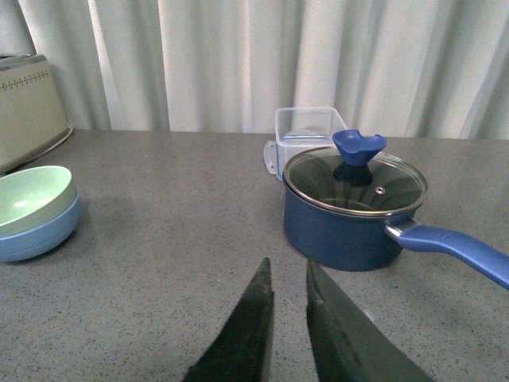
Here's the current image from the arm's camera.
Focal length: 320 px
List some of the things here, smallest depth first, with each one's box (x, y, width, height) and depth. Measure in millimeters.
- blue pot with lid: [283, 130, 226, 160], 324 mm
- blue bowl: [0, 194, 80, 68], 360 mm
- light green bowl: [0, 166, 76, 71], 442 mm
- beige toaster: [0, 54, 72, 120], 633 mm
- clear plastic container: [264, 107, 84, 73], 743 mm

